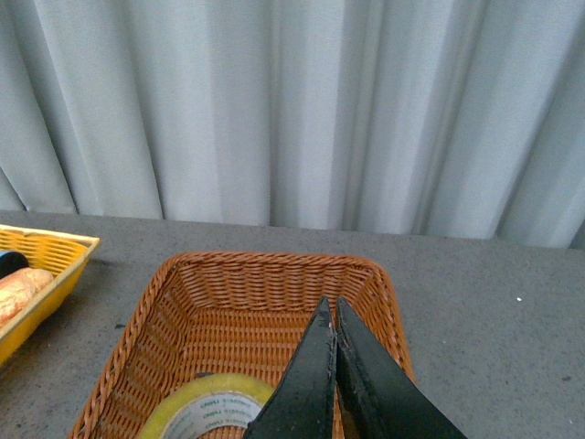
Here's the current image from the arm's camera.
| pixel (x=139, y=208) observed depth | 56.6 cm |
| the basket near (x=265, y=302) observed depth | 40.2 cm |
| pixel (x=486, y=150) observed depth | 49.3 cm |
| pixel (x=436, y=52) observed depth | 42.5 cm |
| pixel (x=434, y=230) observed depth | 59.2 cm |
